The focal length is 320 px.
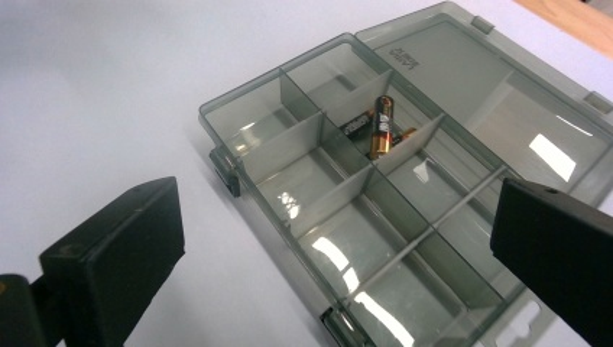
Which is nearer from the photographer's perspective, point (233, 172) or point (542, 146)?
point (233, 172)

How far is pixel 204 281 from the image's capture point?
193 millimetres

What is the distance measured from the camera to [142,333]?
0.588ft

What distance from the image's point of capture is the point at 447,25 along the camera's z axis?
0.30 meters

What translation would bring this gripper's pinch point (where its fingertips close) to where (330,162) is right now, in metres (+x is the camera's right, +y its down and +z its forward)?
(0.009, -0.014, 0.118)

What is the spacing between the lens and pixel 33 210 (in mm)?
212

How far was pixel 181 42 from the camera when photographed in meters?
0.29

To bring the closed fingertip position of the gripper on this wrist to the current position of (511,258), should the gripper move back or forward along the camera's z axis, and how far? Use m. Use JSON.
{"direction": "back", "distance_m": 0.026}

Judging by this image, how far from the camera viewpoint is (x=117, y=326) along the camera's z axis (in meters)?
0.06

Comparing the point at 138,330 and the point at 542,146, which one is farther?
the point at 542,146

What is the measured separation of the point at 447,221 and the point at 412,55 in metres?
0.16

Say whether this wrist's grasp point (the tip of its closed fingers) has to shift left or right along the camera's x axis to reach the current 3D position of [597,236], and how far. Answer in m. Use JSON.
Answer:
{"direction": "right", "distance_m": 0.051}

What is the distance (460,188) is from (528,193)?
0.504 ft

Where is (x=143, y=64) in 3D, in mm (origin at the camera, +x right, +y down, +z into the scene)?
(-143, -96, 276)

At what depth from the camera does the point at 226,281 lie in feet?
0.64

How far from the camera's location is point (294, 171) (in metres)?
0.23

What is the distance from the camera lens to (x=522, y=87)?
269 mm

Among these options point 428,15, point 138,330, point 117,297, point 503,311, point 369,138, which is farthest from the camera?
point 428,15

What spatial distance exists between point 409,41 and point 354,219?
0.609 ft

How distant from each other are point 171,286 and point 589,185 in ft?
0.97

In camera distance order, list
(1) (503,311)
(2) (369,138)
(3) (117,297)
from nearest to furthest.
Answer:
(3) (117,297) < (1) (503,311) < (2) (369,138)

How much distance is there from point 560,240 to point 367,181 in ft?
0.42

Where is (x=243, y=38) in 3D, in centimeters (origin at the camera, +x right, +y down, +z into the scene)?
(-5.8, -12.6, 29.3)

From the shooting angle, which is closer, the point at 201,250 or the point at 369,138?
the point at 201,250

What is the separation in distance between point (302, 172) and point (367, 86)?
0.248ft

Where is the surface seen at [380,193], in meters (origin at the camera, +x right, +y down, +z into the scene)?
(0.046, 0.012, 0.194)

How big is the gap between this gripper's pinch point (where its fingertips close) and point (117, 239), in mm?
69
